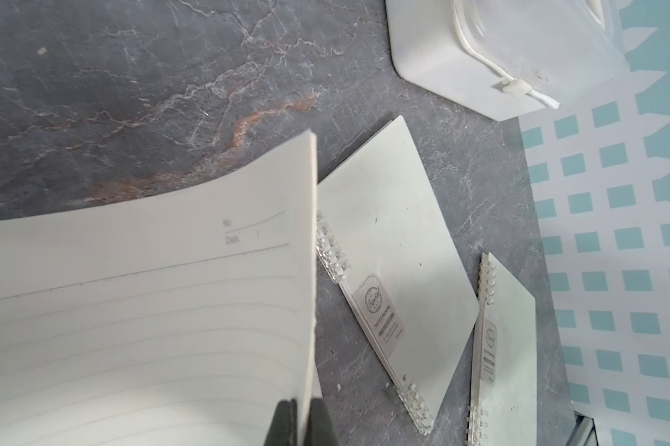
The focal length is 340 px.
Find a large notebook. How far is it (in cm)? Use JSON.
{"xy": [73, 357], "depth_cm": 14.3}
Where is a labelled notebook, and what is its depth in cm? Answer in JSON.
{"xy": [384, 244], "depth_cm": 27.2}
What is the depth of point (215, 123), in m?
0.200
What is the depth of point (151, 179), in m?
0.174
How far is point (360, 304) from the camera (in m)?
0.249
